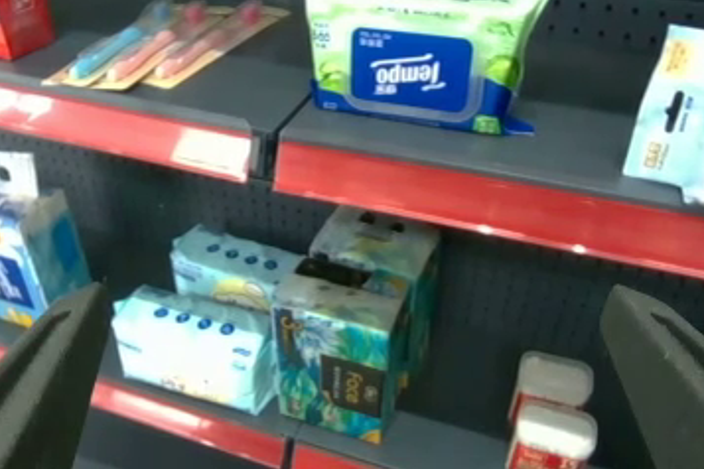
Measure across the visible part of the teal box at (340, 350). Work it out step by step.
Actual size: about 13.5 cm
Endpoints: (276, 343), (400, 357)
Size in pixels = sqrt((400 - 276)^2 + (357 - 343)^2) = 125 px
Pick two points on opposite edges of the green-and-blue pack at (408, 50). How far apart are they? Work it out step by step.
Actual size: about 16.4 cm
Endpoints: (313, 46), (523, 56)
Size in pixels = sqrt((523 - 313)^2 + (56 - 46)^2) = 210 px
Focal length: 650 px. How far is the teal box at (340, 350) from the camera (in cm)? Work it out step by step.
Depth = focal length * actual size / size in pixels = 650 * 13.5 / 125 = 70.2 cm
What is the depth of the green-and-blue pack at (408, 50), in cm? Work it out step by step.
Depth = focal length * actual size / size in pixels = 650 * 16.4 / 210 = 50.8 cm
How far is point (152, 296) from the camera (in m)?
0.816
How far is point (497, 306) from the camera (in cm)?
85.6
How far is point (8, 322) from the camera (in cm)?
89.3
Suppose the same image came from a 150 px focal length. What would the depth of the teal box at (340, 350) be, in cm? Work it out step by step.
Depth = focal length * actual size / size in pixels = 150 * 13.5 / 125 = 16.2 cm
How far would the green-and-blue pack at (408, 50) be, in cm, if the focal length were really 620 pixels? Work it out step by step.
Depth = focal length * actual size / size in pixels = 620 * 16.4 / 210 = 48.4 cm
